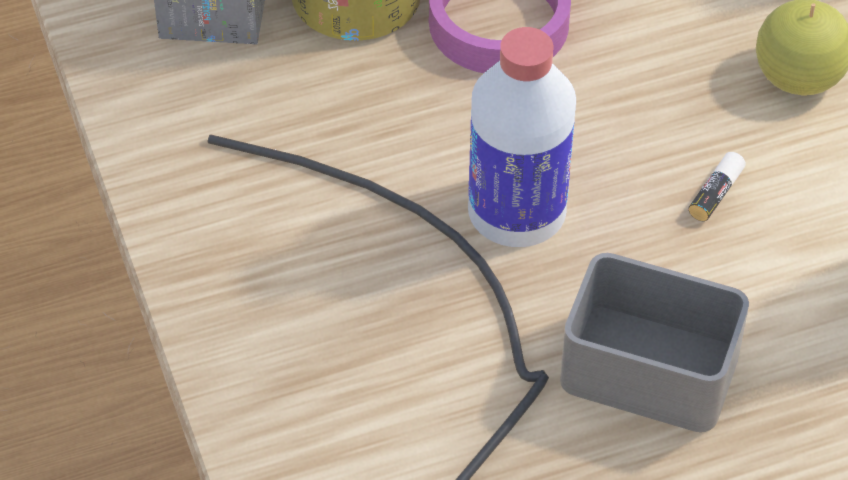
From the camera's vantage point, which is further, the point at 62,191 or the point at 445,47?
the point at 62,191

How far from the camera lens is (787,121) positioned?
56.19 inches

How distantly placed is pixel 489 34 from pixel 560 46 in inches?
1.89

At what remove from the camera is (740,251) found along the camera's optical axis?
1.36 meters

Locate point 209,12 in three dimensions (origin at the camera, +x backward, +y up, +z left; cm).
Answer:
(-144.4, 14.7, 13.8)

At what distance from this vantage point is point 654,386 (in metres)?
1.26

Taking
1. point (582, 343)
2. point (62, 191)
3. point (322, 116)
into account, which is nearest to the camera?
point (582, 343)

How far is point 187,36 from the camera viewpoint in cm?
146.4

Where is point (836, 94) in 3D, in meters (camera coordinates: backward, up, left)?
(-1.442, 0.094, -0.265)

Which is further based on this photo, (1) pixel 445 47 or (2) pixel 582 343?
(1) pixel 445 47

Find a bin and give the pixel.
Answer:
(653, 341)

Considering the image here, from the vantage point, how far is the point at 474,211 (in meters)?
1.36

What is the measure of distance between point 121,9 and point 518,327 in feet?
1.20

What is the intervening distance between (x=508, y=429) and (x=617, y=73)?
289 mm

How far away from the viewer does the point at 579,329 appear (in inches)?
51.29

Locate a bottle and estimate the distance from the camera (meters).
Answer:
(521, 143), 1.287 meters

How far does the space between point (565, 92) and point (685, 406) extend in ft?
0.63

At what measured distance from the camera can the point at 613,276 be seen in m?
1.31

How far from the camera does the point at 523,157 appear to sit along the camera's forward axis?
4.254ft
